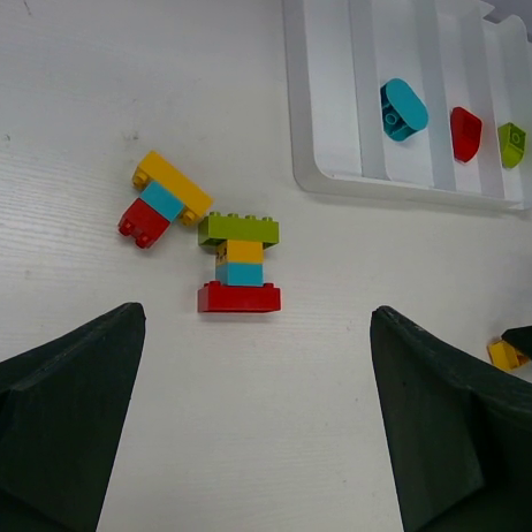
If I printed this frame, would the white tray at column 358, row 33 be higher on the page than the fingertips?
yes
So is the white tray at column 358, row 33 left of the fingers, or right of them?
right
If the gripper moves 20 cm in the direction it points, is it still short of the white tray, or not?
yes
